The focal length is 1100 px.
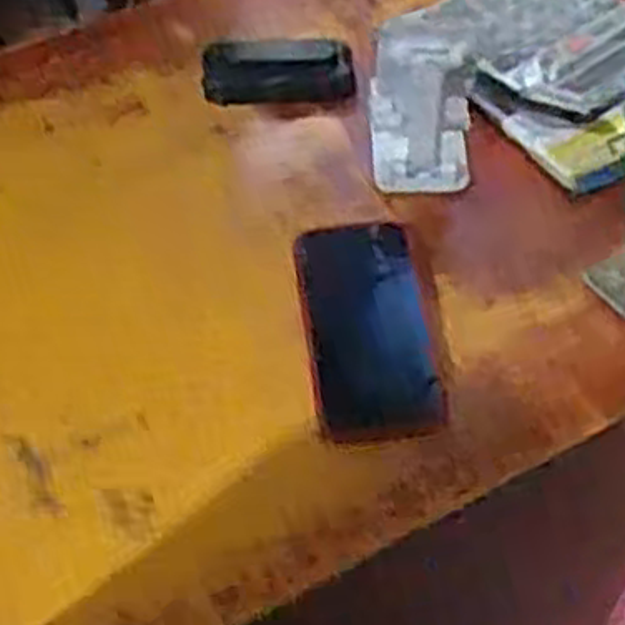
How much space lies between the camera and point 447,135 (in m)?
0.80

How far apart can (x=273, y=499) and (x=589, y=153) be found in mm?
349

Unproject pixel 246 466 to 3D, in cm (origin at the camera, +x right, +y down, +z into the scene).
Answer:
(-3.9, 9.1, 64.7)

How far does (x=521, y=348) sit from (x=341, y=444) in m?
0.14

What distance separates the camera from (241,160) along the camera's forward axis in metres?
0.83

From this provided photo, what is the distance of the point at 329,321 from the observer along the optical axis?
2.463 feet

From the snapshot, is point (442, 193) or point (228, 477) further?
point (442, 193)

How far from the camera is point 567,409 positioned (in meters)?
0.67

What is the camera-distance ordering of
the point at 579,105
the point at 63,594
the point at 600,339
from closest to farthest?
the point at 63,594 < the point at 600,339 < the point at 579,105

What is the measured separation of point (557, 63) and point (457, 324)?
22.6cm

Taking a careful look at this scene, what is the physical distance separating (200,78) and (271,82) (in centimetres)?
5.3

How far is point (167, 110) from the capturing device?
0.84 m

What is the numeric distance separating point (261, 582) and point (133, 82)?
0.42m

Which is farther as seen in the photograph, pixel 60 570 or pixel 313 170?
pixel 313 170

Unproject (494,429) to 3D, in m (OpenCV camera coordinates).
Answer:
(0.112, 0.072, 0.669)

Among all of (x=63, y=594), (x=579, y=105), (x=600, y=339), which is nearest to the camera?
(x=63, y=594)

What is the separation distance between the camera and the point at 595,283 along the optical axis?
2.410 ft

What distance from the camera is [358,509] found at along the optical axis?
2.057 ft

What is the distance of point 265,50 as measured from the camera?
85.6cm

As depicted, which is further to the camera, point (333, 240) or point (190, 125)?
point (190, 125)

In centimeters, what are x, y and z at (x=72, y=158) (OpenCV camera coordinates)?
(-17.4, -11.0, 84.4)

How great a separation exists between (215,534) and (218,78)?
37.4 cm

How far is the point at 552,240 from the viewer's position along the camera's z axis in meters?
0.77
